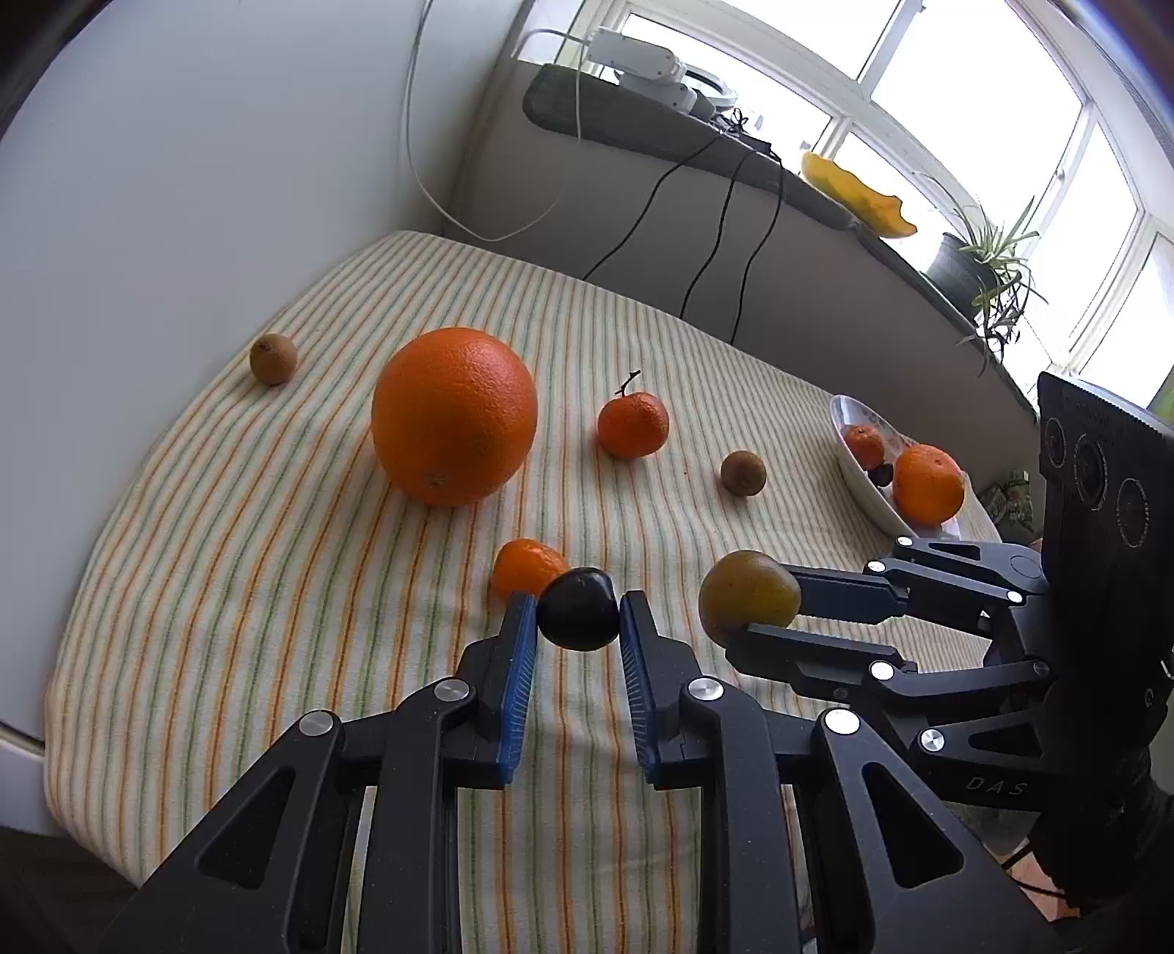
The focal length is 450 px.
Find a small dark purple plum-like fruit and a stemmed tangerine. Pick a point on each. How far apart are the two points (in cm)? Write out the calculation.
Small dark purple plum-like fruit: at (578, 610), depth ~ 11.8 cm
Stemmed tangerine: at (633, 424), depth ~ 21.5 cm
Gap in the image plane ~ 6.8 cm
Depth gap = 21.5 - 11.8 = 9.7 cm
Straight-line distance = sqrt(gap in the image plane**2 + depth gap**2) = sqrt(6.8**2 + 9.7**2) = 11.8 cm
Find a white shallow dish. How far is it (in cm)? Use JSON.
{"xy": [859, 478], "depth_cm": 27.4}
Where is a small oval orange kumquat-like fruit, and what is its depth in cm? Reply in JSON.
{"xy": [525, 566], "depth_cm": 14.8}
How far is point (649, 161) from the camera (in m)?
0.40
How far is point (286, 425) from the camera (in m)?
0.17
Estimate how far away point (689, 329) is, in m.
0.37
